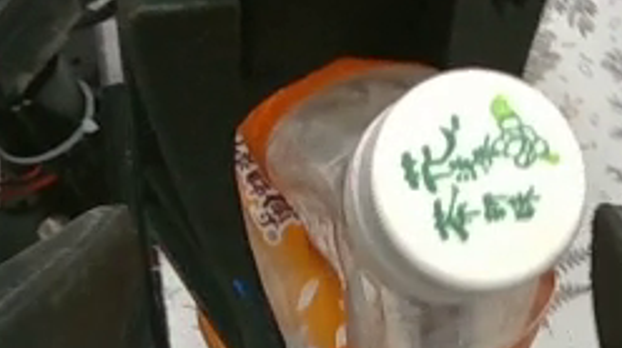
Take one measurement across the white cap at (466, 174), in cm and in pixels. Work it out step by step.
Physical span ≈ 2.9 cm
Endpoints: (466, 71), (466, 296)
Span in pixels = 296 - 71 = 225 px
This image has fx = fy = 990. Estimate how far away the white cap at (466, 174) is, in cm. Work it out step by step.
Distance = focal length · physical span / span in pixels = 990 · 2.9 / 225 = 12.8 cm
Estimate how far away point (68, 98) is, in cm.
55.4
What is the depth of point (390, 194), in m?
0.125
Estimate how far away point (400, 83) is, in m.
0.171
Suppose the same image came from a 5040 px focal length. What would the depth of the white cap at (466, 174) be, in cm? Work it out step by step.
Distance = focal length · physical span / span in pixels = 5040 · 2.9 / 225 = 65.0 cm
